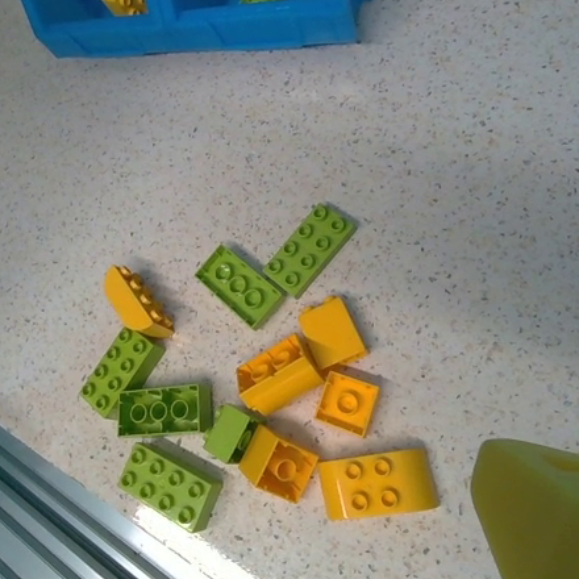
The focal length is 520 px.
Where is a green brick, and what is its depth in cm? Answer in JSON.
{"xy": [161, 480], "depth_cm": 33.5}
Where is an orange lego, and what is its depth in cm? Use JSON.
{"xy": [278, 467], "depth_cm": 30.4}
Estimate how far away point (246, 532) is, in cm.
32.1
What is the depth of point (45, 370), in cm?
42.9
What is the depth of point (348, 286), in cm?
34.5
